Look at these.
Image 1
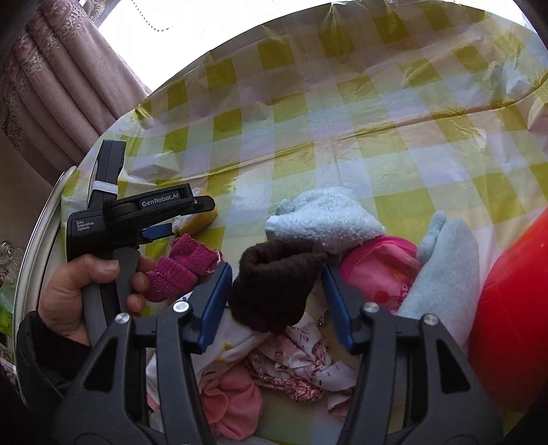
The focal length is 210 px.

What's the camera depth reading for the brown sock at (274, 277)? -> 9.5 cm
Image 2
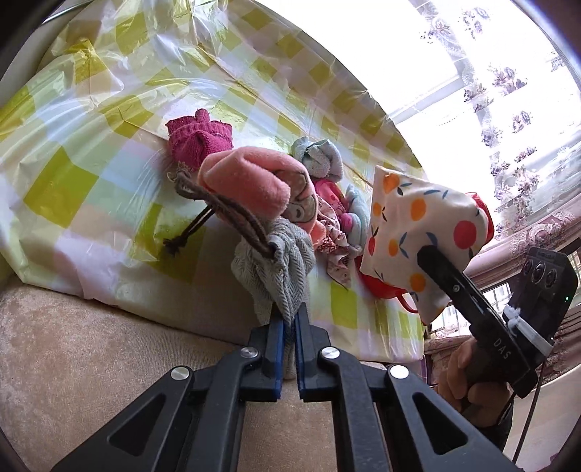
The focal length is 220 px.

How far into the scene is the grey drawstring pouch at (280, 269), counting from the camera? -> 11.6 cm
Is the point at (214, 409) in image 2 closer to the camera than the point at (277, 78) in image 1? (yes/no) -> yes
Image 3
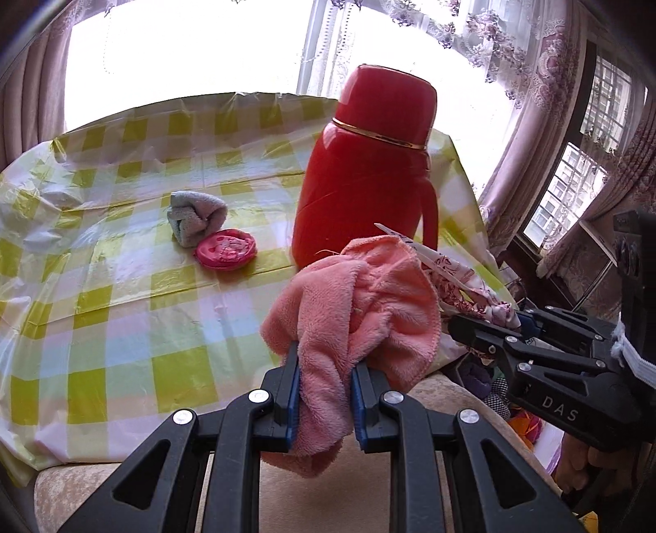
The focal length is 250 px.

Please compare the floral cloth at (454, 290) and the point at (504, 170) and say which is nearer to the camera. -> the floral cloth at (454, 290)
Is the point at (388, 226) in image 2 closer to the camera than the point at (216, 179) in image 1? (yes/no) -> yes
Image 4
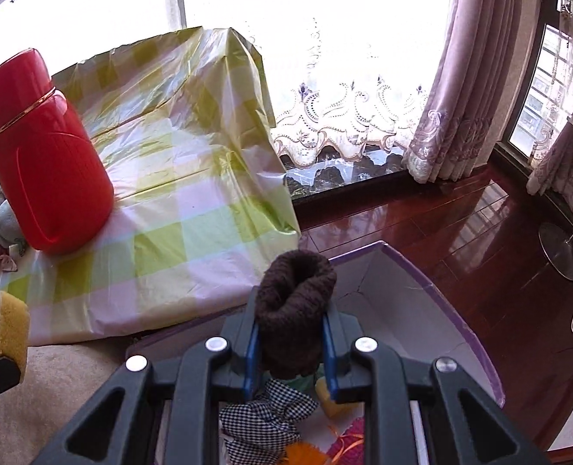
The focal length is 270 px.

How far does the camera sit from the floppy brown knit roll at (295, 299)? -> 9.9 cm
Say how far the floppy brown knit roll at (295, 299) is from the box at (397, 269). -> 22.4 cm
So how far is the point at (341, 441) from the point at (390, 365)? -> 22.8 cm
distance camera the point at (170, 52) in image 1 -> 34.0 cm
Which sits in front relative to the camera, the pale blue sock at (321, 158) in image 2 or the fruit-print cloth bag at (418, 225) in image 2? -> the fruit-print cloth bag
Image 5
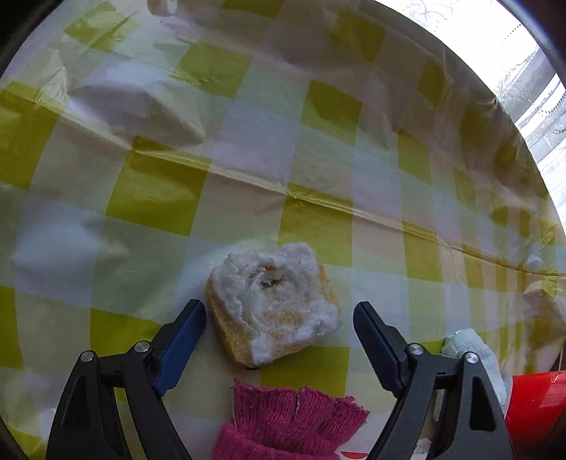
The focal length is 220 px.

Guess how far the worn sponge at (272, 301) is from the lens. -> 10.2 cm
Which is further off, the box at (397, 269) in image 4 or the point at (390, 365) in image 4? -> the box at (397, 269) in image 4
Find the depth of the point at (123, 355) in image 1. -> 4.4 cm
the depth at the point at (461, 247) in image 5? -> 19.4 cm
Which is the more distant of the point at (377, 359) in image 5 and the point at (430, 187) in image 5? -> the point at (430, 187) in image 5
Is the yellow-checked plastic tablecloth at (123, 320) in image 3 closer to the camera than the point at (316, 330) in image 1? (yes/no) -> no
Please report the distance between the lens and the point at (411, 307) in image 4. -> 28.6 cm
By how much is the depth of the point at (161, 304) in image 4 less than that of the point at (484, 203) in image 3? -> 87.4 cm
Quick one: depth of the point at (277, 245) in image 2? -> 11.6 cm
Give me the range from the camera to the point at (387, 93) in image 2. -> 57.0 cm
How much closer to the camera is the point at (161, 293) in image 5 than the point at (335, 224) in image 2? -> 16.2 cm
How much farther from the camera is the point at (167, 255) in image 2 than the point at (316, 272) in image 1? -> 5.2 cm
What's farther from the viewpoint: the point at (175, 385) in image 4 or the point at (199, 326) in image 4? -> the point at (199, 326) in image 4
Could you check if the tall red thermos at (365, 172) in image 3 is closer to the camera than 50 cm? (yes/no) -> yes
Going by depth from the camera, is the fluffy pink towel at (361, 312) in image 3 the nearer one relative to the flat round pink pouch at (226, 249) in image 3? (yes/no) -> yes
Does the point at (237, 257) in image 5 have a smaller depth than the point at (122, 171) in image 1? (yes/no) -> yes
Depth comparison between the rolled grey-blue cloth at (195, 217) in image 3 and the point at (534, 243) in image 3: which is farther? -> the point at (534, 243) in image 3
